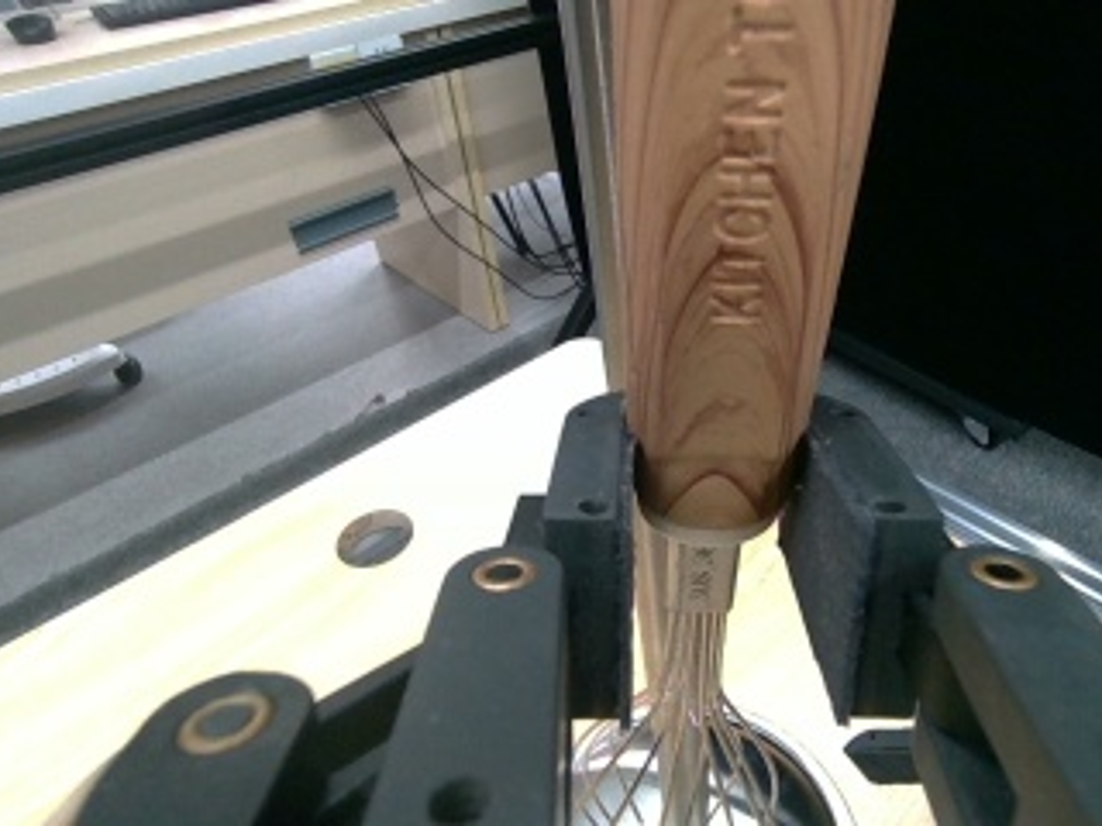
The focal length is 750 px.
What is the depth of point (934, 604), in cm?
7.2
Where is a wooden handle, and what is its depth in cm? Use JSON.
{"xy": [749, 77], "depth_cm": 7.1}
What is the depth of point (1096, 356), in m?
1.078
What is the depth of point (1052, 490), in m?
1.224
